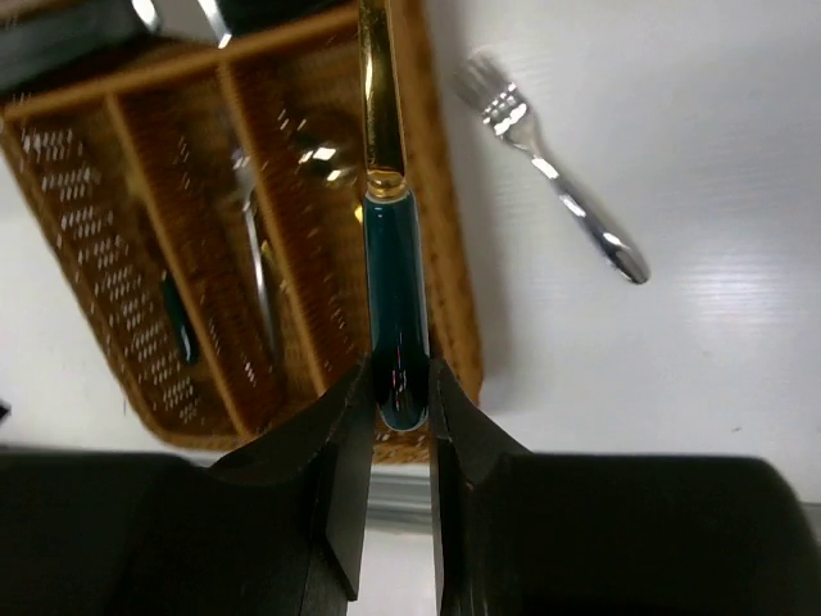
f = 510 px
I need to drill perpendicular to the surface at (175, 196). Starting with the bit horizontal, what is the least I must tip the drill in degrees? 5
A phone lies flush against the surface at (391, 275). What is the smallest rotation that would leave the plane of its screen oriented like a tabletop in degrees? 21
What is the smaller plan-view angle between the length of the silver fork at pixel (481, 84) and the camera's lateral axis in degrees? 44
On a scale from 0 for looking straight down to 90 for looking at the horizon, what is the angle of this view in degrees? 32
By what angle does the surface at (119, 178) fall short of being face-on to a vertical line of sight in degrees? 1
